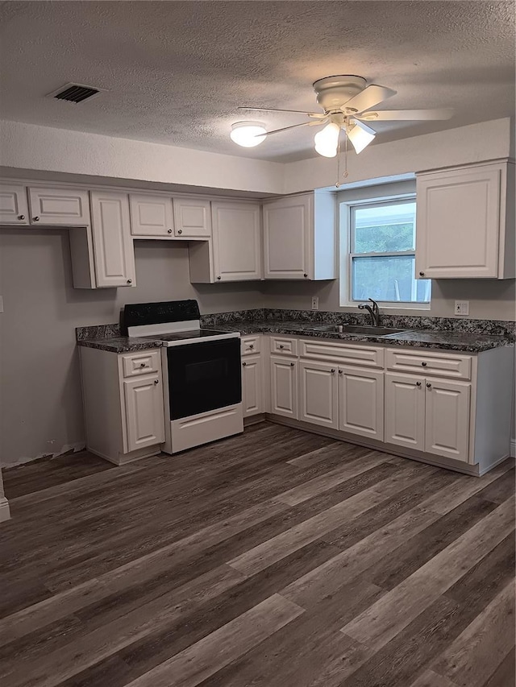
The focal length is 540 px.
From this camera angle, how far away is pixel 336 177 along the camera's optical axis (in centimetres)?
447

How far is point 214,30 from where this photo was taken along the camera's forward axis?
206 centimetres

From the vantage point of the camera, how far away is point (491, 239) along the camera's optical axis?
3.57 meters

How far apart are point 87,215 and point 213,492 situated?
217cm

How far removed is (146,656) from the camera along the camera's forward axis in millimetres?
2053

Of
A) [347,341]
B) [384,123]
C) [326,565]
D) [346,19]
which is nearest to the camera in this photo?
[346,19]

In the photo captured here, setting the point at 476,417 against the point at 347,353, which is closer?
the point at 476,417

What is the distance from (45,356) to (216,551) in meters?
2.18

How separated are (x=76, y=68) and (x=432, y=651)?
9.28ft

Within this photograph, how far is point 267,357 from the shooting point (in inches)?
193

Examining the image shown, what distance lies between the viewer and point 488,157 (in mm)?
3529

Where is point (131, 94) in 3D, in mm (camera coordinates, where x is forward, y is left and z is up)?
(2785, 653, 1281)

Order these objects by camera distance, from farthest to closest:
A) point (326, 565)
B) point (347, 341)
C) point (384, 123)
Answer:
point (347, 341) → point (384, 123) → point (326, 565)

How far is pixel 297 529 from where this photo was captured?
2986 millimetres

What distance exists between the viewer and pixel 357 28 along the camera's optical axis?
6.81ft

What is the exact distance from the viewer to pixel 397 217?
4637 mm

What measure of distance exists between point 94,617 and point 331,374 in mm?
2603

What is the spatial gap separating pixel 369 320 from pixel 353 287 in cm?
46

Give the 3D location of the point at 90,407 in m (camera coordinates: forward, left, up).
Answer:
(4.26, 1.32, -0.51)

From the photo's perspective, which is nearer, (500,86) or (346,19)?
(346,19)

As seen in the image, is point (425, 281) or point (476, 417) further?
point (425, 281)

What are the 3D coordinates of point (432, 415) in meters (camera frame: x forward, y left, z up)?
(3.72, -1.20, -0.49)

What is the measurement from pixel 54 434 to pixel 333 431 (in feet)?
7.30
